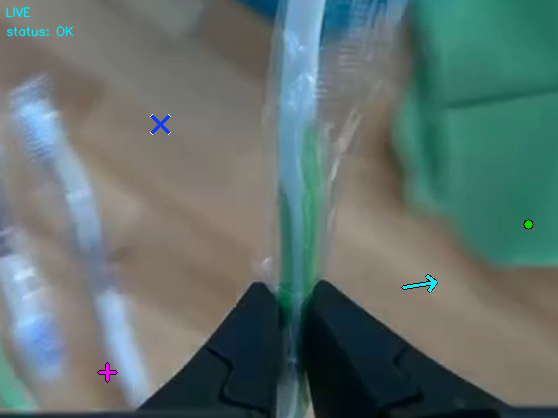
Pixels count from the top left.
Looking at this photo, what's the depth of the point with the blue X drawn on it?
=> 27.0 cm.
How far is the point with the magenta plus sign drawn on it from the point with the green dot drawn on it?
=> 23.5 cm.
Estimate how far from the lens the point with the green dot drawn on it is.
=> 28.3 cm.
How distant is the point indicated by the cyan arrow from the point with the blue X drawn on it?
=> 17.2 cm.
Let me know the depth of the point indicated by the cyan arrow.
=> 28.8 cm.
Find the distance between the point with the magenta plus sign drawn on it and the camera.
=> 25.6 cm.
